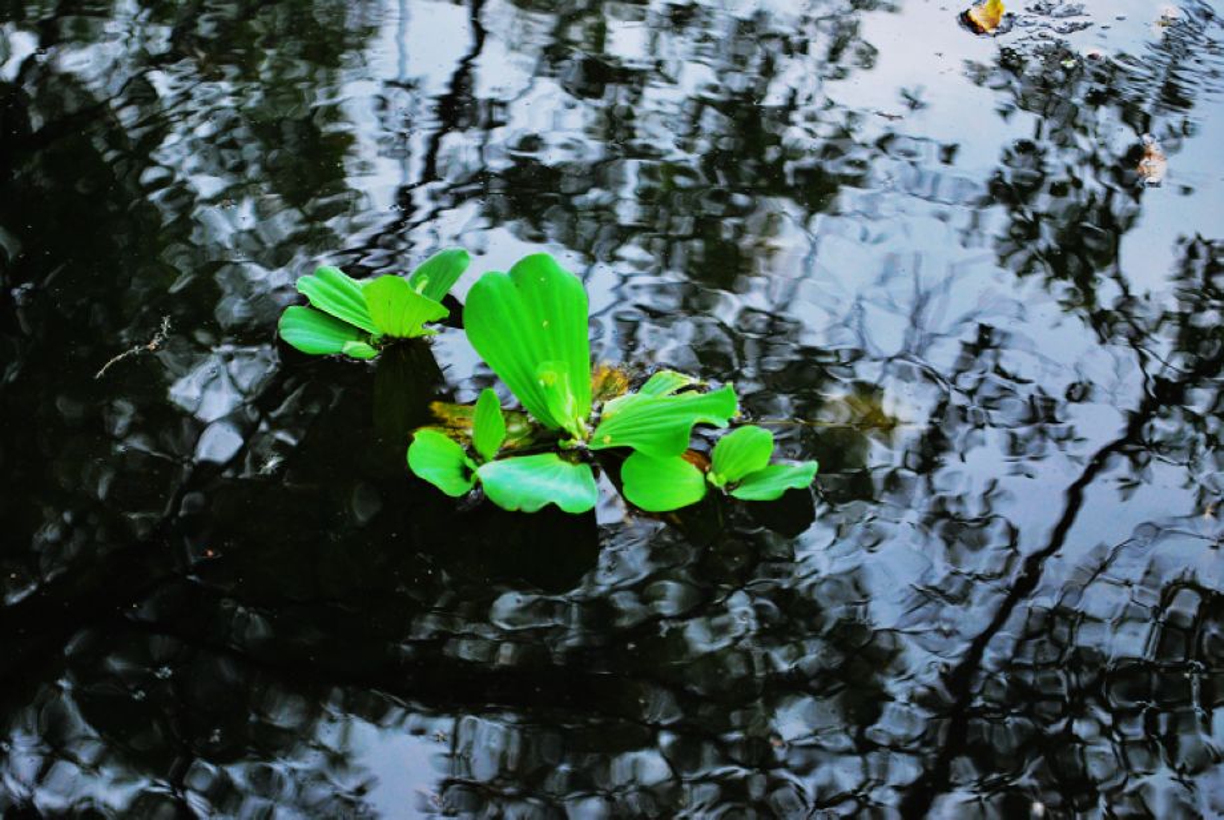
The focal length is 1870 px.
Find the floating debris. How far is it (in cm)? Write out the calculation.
Location: (139, 348)
Endpoints: (93, 377), (169, 328)
Size in pixels = sqrt((169 - 93)^2 + (377 - 328)^2) = 90 px
Physical size: about 4.8 cm
Distance from the camera = focal length * physical size / size in pixels = 1870 * 4.8 / 90 = 99.7 cm
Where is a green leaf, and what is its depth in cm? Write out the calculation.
Location: (535, 337)
Endpoints: (510, 269), (576, 435)
Size in pixels = sqrt((576 - 510)^2 + (435 - 269)^2) = 179 px
Physical size: about 9.0 cm
Distance from the camera = focal length * physical size / size in pixels = 1870 * 9.0 / 179 = 94.0 cm
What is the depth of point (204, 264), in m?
1.039
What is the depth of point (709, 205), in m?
1.112
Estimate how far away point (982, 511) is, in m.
0.923
